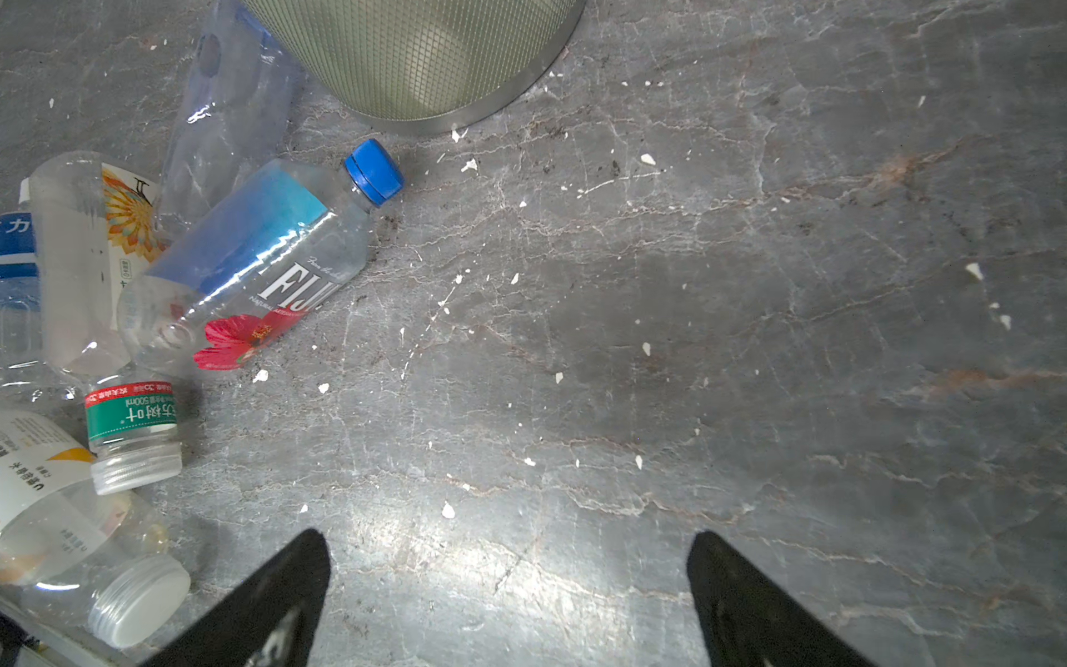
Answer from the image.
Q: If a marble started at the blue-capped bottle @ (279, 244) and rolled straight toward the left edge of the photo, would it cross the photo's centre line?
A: No
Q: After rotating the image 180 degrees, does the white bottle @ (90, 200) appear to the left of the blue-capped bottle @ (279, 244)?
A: No
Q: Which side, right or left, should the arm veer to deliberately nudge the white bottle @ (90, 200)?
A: Left
